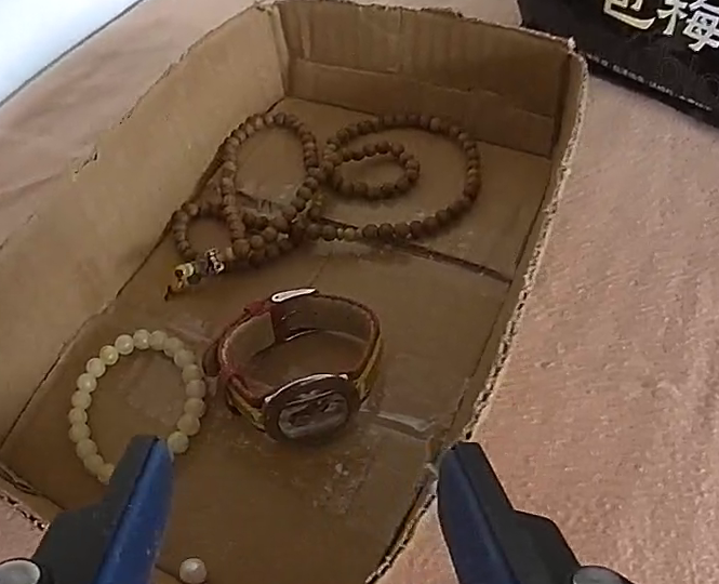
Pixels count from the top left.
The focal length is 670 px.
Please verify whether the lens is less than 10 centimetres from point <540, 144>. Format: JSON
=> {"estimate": false}
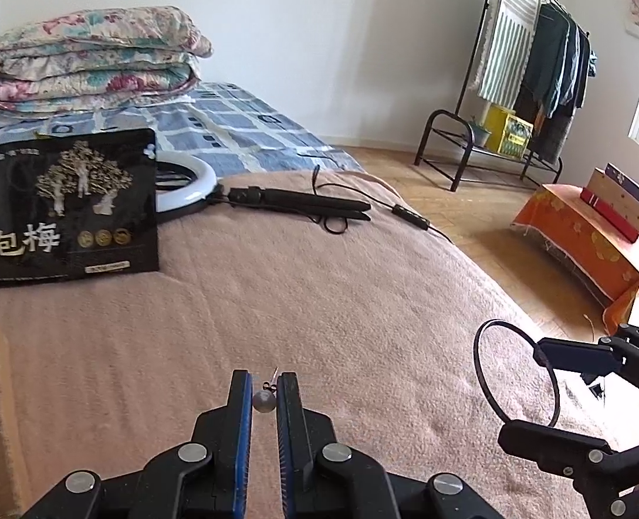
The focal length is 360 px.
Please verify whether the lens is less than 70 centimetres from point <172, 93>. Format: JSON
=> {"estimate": false}
